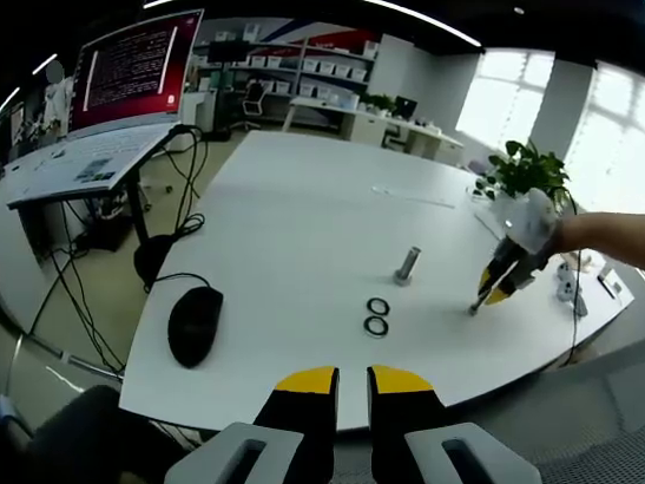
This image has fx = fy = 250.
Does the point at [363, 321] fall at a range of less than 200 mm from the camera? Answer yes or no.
no
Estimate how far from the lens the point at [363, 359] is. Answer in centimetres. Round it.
28
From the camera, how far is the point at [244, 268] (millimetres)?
375
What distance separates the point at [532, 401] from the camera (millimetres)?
220
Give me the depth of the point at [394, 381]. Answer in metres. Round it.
0.09
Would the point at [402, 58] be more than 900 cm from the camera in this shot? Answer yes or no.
no
